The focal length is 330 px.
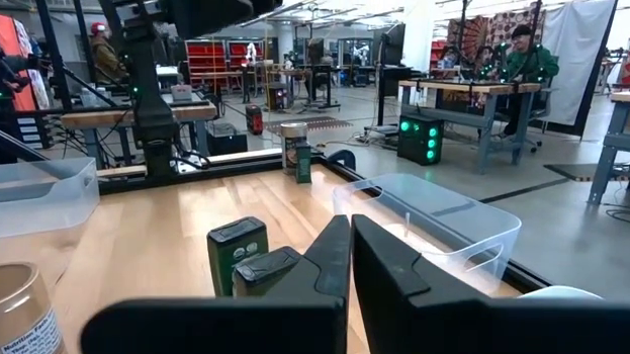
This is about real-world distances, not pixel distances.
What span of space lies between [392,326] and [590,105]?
18.414 ft

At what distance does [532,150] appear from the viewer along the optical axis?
4.03 meters

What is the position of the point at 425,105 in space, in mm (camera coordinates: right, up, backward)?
(1293, 837, -3839)

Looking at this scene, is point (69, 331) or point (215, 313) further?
point (69, 331)

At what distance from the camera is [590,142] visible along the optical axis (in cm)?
440.4

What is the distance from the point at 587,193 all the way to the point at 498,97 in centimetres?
121.8

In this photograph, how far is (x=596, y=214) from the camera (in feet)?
8.07

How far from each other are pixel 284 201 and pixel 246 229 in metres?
0.27

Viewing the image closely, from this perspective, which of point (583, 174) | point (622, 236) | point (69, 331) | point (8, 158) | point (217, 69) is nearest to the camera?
point (69, 331)

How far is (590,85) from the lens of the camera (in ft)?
13.51

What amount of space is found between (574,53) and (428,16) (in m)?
1.98

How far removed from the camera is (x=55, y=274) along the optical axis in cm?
40.1

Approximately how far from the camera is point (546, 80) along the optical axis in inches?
133.22

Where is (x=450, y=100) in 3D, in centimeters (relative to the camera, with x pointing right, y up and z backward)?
(149.4, 84.2, -360.3)

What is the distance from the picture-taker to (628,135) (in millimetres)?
2416

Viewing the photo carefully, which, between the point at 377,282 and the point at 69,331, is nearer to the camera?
the point at 377,282

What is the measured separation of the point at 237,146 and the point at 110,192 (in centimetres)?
192.9

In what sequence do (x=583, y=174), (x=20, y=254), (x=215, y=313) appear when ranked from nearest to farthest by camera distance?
(x=215, y=313) < (x=20, y=254) < (x=583, y=174)

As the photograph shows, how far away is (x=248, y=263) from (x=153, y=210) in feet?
1.25

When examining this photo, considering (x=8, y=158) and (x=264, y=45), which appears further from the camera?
(x=264, y=45)

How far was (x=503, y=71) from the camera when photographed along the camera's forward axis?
326.0 centimetres

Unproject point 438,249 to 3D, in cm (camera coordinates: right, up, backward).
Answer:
(16.7, -9.8, -44.3)

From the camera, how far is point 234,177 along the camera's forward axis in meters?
0.75
